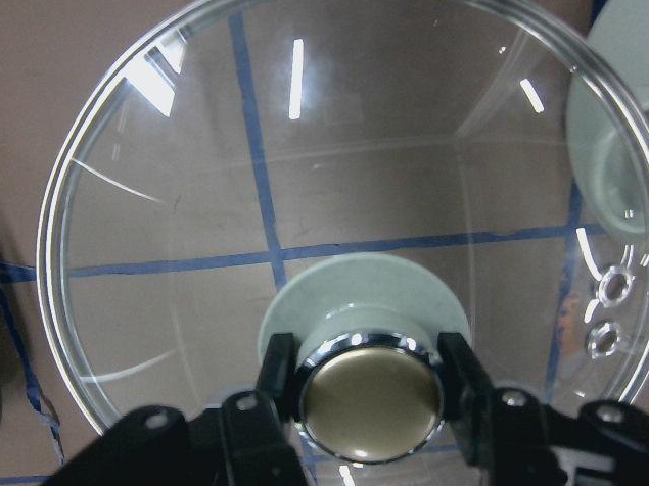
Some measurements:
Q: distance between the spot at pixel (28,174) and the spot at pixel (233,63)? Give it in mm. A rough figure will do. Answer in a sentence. They're about 179 mm apart.
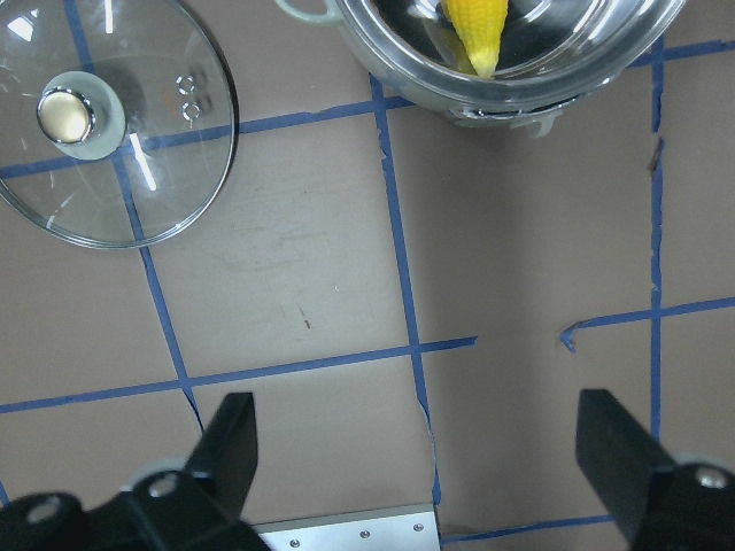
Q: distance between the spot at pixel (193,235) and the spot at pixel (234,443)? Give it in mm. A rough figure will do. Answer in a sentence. They're about 415 mm apart.
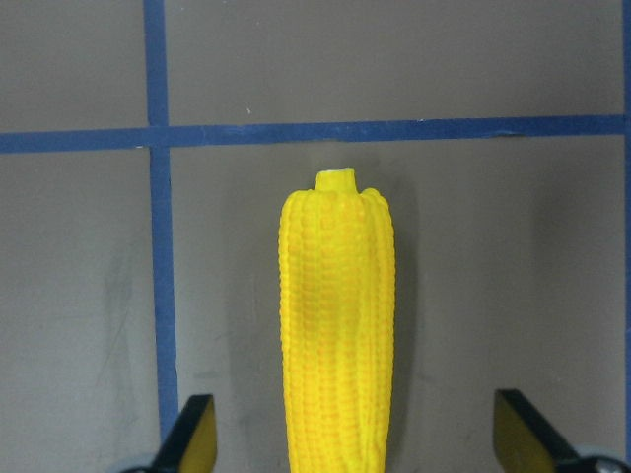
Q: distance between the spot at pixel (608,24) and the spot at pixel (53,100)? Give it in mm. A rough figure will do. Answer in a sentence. They're about 276 mm apart.
